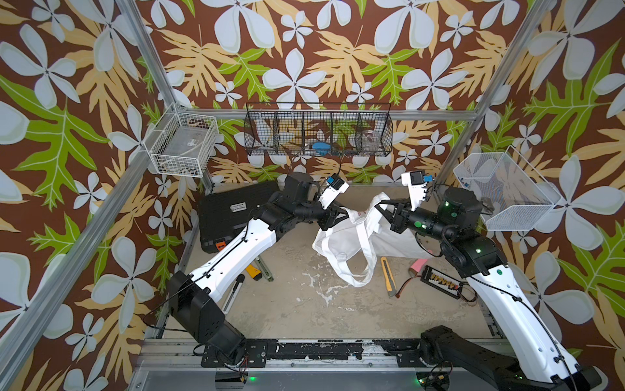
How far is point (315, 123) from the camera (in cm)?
96.6
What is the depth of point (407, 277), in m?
0.92
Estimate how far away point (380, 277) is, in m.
0.93
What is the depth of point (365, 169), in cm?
119.8
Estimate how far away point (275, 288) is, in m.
0.91
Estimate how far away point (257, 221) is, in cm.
52.9
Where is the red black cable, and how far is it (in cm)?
(406, 282), 90.9 cm
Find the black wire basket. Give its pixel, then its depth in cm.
(349, 129), 99.3 cm
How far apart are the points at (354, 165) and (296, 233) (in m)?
0.45
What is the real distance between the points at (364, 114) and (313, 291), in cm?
70.8
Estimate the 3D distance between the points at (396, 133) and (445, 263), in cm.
57.8
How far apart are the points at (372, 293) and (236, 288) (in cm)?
50.4
